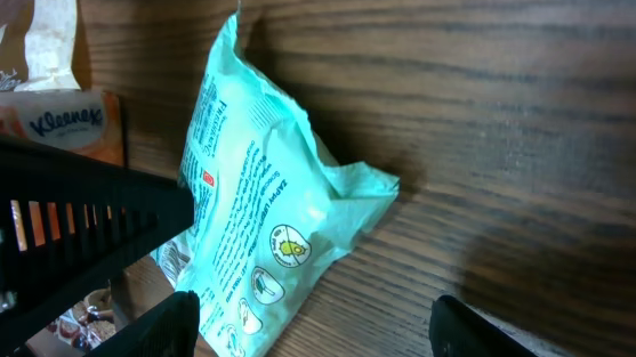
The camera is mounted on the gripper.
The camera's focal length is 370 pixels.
What is the distance between the camera and point [344, 10]?
Options: 7.2cm | 10.6cm
10.6cm
distance camera point [127, 71]
Options: 18.3cm | 33.6cm
18.3cm
depth from camera for point [433, 228]
Options: 4.9cm | 10.3cm
10.3cm
Compare the depth of point [425, 254] and point [5, 130]. Which is farther?
Options: point [5, 130] | point [425, 254]
point [5, 130]
